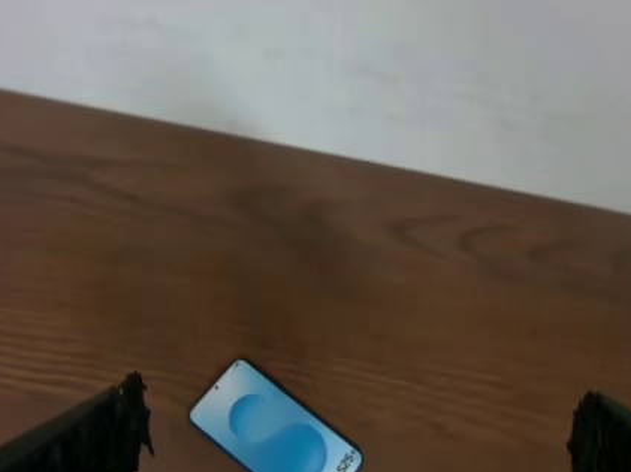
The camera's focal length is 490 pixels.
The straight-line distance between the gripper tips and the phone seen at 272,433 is 39 centimeters.
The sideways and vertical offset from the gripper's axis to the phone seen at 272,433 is 8 centimeters to the left and 29 centimeters down.
